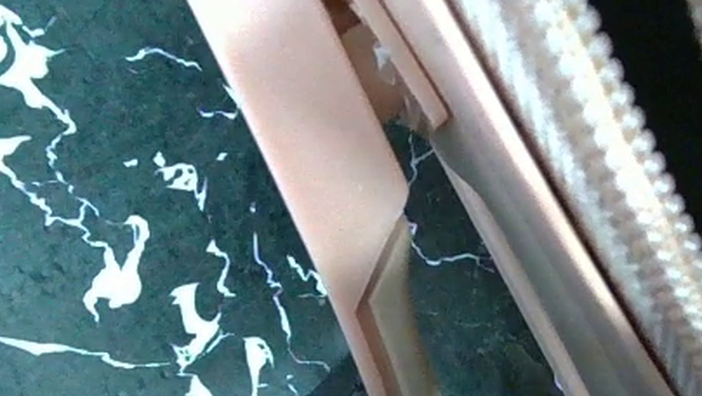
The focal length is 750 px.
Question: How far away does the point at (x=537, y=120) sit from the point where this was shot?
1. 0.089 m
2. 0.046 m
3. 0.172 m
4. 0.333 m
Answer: 1.

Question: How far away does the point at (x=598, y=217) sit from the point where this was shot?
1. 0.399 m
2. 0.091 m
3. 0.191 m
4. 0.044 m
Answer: 2.

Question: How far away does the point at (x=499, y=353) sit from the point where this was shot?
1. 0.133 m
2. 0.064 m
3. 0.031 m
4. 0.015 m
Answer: 1.

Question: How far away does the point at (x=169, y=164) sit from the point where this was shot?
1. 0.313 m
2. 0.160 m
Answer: 2.

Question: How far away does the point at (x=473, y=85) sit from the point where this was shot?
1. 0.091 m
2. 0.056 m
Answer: 1.

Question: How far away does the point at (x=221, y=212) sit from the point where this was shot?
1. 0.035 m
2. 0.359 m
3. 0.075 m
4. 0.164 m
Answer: 4.

